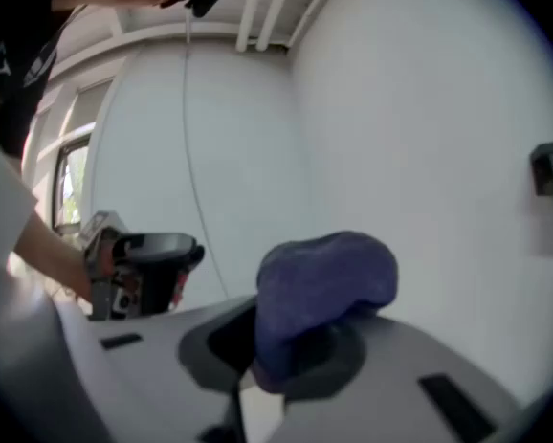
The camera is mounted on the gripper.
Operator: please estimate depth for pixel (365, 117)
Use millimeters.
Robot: Close to 474 mm.
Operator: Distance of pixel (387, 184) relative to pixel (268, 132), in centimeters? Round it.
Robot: About 74 cm, straight-line.
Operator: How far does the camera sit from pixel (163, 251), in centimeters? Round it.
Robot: I'd estimate 13 cm.
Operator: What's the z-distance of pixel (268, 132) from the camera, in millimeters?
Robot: I'd say 852 mm.
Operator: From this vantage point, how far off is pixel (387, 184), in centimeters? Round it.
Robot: The depth is 47 cm.
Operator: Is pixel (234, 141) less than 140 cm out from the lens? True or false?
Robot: True
